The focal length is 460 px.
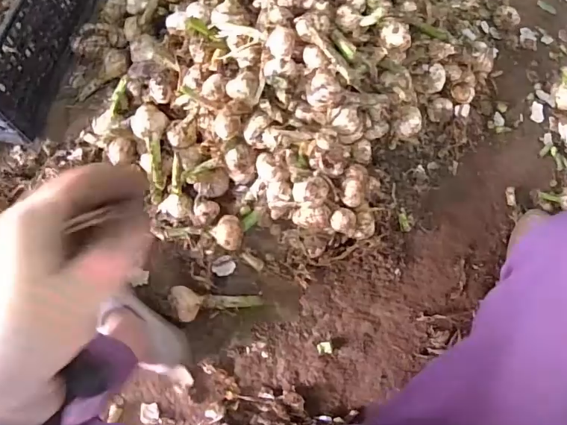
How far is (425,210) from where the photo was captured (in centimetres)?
73.5

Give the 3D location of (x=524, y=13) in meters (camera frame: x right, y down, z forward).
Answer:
(0.554, -0.452, 0.871)

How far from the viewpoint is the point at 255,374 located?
2.193ft

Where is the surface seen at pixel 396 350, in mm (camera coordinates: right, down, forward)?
(176, 213, 674)

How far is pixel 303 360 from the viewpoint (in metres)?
0.672

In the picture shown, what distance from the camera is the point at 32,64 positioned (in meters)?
0.715

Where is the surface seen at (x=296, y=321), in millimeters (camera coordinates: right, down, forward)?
(20, 167, 693)

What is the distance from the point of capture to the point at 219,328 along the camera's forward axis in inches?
27.28

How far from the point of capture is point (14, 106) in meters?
0.681

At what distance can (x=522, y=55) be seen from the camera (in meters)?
0.840

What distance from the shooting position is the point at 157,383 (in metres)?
0.666

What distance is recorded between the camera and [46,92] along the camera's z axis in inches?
30.25
